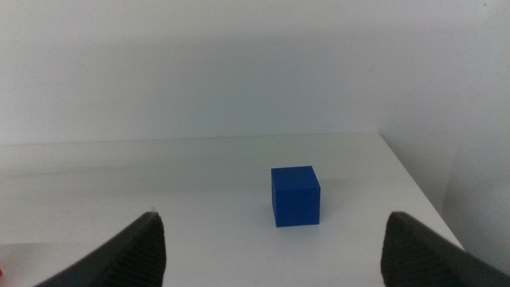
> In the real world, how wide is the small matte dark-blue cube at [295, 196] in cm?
5.4 centimetres
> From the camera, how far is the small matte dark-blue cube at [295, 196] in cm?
39.5 centimetres
